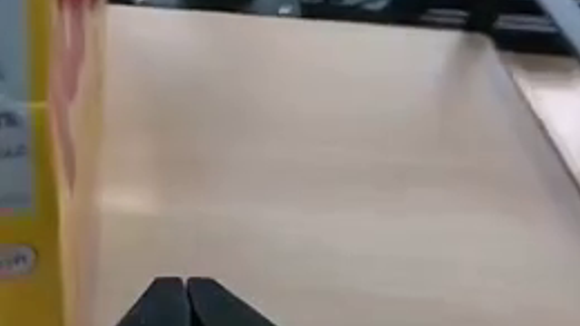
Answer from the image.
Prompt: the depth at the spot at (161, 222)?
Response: 188 mm

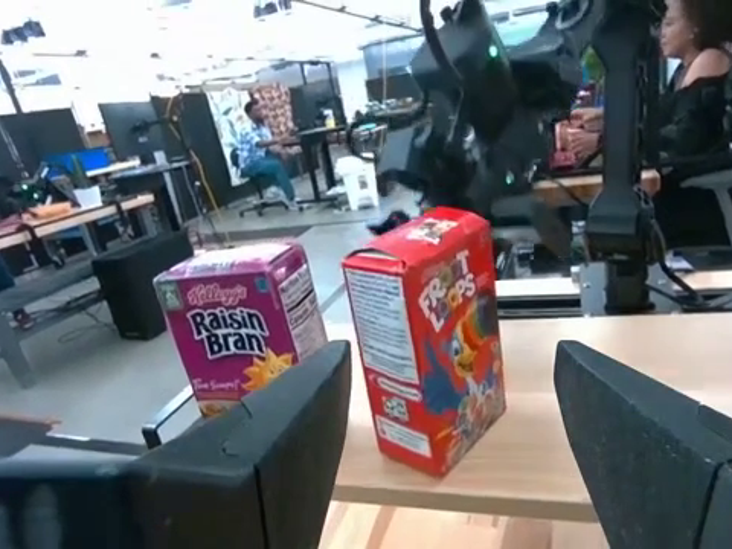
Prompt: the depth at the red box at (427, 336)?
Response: 232 mm

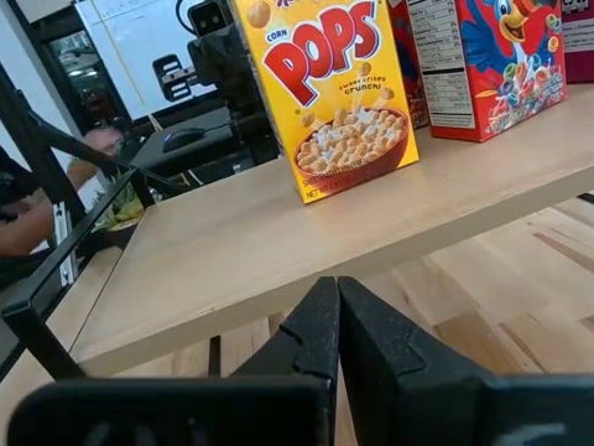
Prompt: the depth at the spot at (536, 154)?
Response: 192 mm

